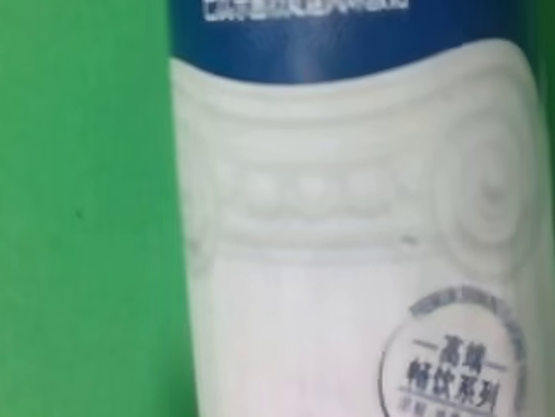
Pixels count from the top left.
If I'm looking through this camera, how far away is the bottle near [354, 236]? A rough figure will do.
Approximately 5 inches.

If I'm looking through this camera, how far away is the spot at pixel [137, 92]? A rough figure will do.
Approximately 7 inches.

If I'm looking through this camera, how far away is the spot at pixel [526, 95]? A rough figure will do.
Approximately 5 inches.

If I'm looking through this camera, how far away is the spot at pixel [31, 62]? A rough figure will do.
Approximately 7 inches.

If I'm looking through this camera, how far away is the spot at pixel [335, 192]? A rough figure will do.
Approximately 5 inches.

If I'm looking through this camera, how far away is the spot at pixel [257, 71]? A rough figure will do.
Approximately 5 inches.

